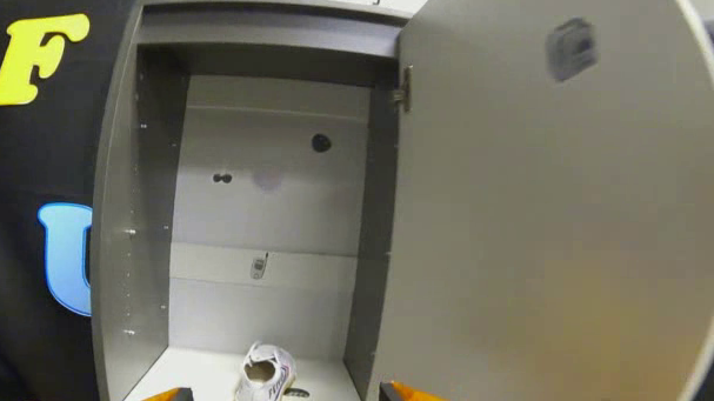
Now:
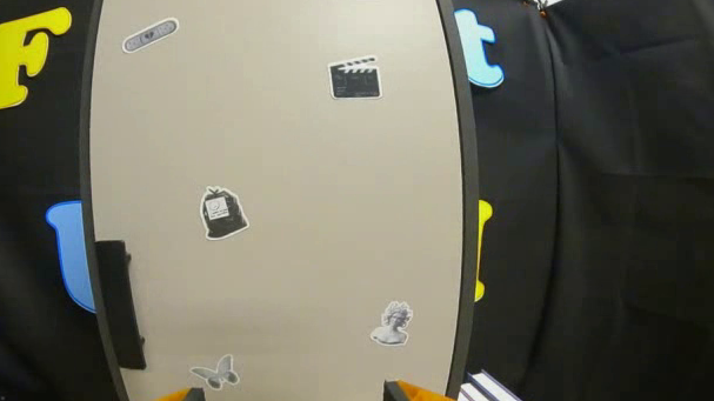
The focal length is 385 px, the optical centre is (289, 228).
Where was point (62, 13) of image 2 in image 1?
[81, 20]
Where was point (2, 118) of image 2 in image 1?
[9, 113]
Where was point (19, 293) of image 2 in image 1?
[1, 283]
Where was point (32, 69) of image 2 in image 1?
[44, 71]
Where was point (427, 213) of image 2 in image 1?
moved
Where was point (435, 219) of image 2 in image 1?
moved
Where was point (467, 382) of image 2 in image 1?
out of view
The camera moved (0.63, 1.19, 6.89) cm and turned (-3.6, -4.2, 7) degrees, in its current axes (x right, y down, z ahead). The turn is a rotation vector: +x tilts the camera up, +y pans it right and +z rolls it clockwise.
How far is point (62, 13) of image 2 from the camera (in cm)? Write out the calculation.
Match in image 1: (81, 20)
Lens distortion: too large to triangulate
Depth by eye ≈ 71.0 cm
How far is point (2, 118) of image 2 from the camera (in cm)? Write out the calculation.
Match in image 1: (9, 113)
Lens distortion: too large to triangulate
Depth by eye ≈ 71.4 cm
